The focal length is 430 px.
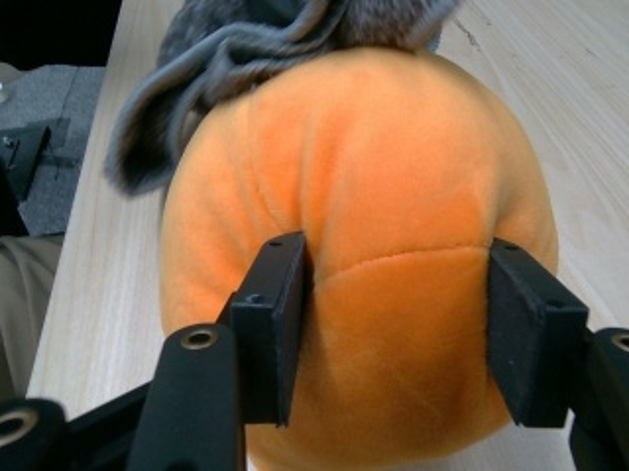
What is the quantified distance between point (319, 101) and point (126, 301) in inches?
5.28

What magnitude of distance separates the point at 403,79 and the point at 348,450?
0.267ft

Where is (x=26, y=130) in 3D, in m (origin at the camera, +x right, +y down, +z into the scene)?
(-0.843, -0.310, 1.314)

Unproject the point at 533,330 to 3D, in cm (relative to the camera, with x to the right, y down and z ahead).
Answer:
(3.6, 1.6, 6.7)

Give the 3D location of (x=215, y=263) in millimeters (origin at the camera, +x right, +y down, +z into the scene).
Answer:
(-22, 6, 99)

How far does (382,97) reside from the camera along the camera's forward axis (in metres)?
0.092

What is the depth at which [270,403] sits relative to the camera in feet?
0.240

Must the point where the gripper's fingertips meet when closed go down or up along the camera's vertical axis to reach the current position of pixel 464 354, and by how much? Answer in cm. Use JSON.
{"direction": "down", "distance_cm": 1.8}

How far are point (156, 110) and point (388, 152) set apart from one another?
0.099 m

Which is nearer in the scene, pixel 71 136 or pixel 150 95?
pixel 150 95

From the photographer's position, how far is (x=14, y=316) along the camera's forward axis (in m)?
0.267

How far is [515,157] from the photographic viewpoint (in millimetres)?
100

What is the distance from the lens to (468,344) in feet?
0.283

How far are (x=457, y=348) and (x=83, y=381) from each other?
0.143 m

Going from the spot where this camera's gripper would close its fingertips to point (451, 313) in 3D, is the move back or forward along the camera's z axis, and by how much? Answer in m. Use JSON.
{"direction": "back", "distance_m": 0.027}

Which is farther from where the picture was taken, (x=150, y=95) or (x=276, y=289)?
(x=150, y=95)

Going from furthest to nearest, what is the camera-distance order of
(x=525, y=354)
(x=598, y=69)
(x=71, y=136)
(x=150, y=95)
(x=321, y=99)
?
(x=71, y=136) → (x=598, y=69) → (x=150, y=95) → (x=321, y=99) → (x=525, y=354)

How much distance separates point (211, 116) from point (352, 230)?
0.059 m

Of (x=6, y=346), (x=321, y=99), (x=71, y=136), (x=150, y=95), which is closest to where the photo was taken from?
(x=321, y=99)

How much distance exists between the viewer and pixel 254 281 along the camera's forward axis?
0.077 metres

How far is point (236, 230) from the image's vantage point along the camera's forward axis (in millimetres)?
98

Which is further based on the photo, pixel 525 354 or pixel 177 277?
pixel 177 277

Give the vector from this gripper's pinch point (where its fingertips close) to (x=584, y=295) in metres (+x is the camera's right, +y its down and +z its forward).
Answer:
(0.100, 0.019, 0.064)

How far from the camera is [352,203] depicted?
0.286 feet

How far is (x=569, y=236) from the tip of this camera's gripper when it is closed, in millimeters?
135

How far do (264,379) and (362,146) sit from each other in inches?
1.95

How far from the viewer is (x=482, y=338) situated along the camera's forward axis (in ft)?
0.284
